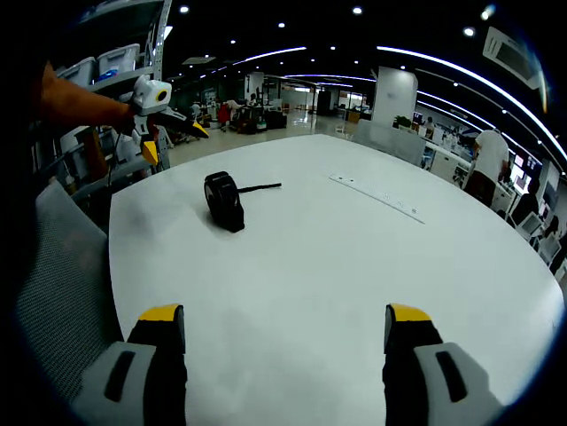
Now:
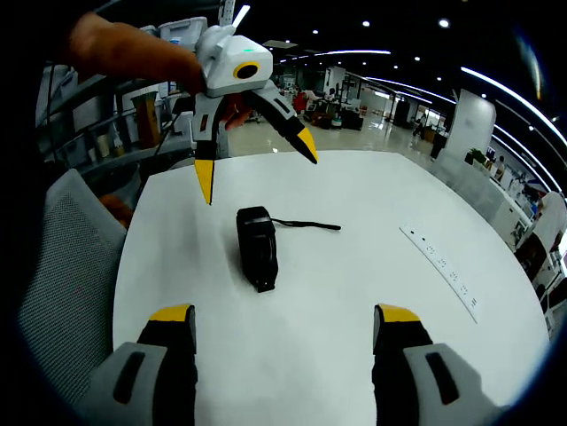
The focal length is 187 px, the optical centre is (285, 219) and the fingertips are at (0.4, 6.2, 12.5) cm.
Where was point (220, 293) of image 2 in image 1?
[203, 242]
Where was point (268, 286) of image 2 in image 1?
[240, 227]
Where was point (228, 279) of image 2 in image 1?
[206, 232]
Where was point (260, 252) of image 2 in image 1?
[229, 196]
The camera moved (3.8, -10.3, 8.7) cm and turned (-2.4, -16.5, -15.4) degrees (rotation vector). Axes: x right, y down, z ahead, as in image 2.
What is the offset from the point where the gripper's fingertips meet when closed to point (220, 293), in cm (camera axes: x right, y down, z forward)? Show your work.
Same point in image 1: (203, 242)
Lens distortion: too large to triangulate
Estimated depth ≈ 23.4 cm
Right of the camera ≈ -9.0 cm
Down from the camera ≈ 10.2 cm
From the fingertips = (right, down, depth) − fingertips = (-9.0, 10.2, 23.4) − (0.4, 6.2, 12.5) = (-9.4, 4.0, 10.9) cm
Between the fingers? no
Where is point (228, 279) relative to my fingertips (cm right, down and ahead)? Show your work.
Same point in image 1: (206, 232)
Lens distortion: too large to triangulate
Estimated depth ≈ 25.3 cm
Right of the camera ≈ -8.3 cm
Down from the camera ≈ 8.7 cm
From the fingertips = (right, down, depth) − fingertips = (-8.3, 8.7, 25.3) − (0.4, 6.2, 12.5) = (-8.7, 2.5, 12.8) cm
Between the fingers? no
